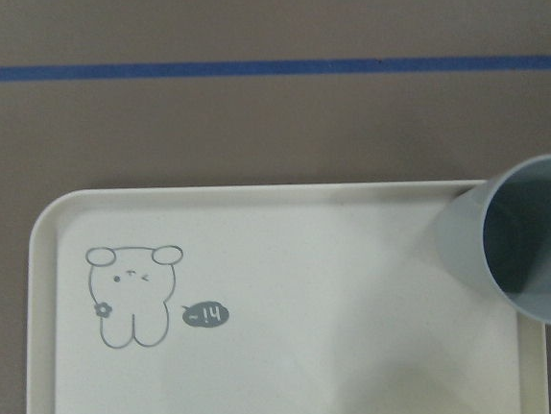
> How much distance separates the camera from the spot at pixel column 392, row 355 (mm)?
273
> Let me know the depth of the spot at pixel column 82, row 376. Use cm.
27.3
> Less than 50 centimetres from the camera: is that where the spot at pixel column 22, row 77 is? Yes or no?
yes
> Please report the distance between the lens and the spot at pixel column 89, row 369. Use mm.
274
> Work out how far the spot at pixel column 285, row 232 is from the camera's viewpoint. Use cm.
27.8
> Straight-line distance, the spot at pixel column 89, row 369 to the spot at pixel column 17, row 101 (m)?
0.176
